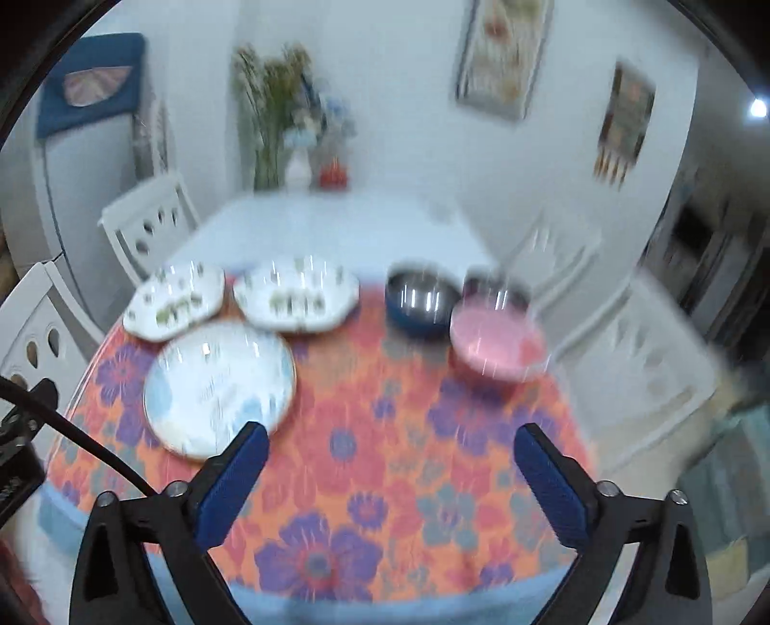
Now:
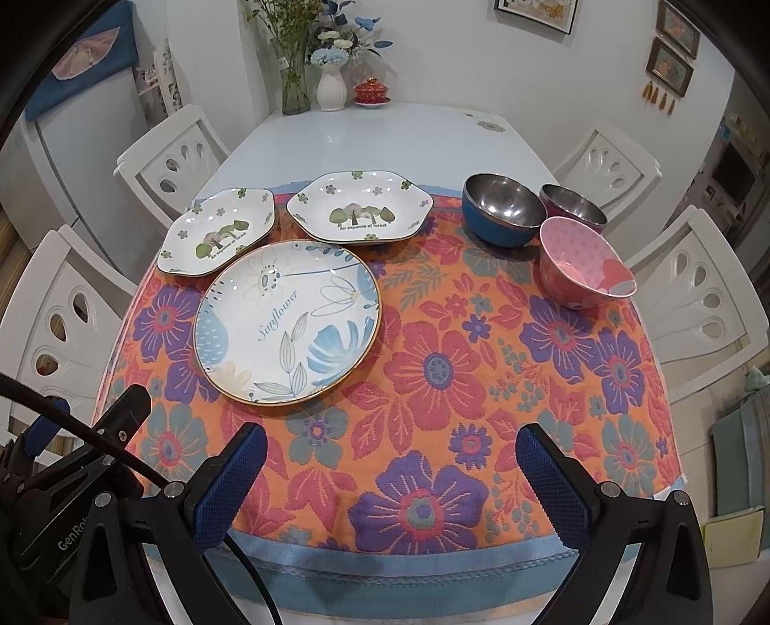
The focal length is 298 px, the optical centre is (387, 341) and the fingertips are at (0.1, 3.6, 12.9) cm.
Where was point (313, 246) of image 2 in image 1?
[249, 329]
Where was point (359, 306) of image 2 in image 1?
[279, 385]
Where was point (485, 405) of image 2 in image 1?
[384, 477]
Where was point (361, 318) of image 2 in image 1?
[279, 396]
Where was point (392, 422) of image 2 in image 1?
[297, 484]
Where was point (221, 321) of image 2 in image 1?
[168, 383]
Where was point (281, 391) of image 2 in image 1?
[208, 448]
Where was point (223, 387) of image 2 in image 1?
[163, 439]
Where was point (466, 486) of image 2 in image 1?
[362, 546]
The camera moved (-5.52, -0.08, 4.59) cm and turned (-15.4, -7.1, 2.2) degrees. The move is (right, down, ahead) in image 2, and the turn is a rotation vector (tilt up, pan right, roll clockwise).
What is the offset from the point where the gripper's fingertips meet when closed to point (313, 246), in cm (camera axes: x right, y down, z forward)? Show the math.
Same point in image 1: (249, 329)
Lens distortion: too large to triangulate
Depth by eye ~ 32.9 cm
Right of the camera ~ -8.8 cm
Down from the camera ~ -11.2 cm
From the fingertips = (right, down, depth) - fingertips = (-8.8, -11.2, 32.9) - (0.1, 3.6, 12.9) = (-8.9, -14.8, 20.0) cm
Is that point where the fingertips would close? no
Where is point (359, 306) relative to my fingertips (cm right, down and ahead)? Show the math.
Same point in image 1: (279, 385)
Lens distortion: too large to triangulate
Depth by eye ~ 30.6 cm
Right of the camera = (x - centre x) * depth / focal length = (359 - 387) * 30.6 / 298 = -2.9 cm
Down from the camera = (y - centre y) * depth / focal length = (306 - 341) * 30.6 / 298 = -3.6 cm
From the fingertips = (right, down, depth) - fingertips = (-2.9, -3.6, 30.6) - (0.1, 3.6, 12.9) = (-3.0, -7.2, 17.7) cm
Is that point where the fingertips would close? no
